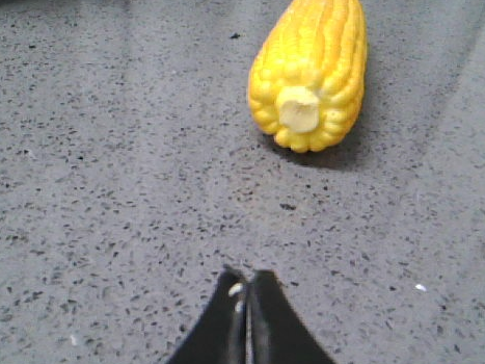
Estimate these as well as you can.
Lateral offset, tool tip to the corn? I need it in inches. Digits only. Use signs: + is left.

-1

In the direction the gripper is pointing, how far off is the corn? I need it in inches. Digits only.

4

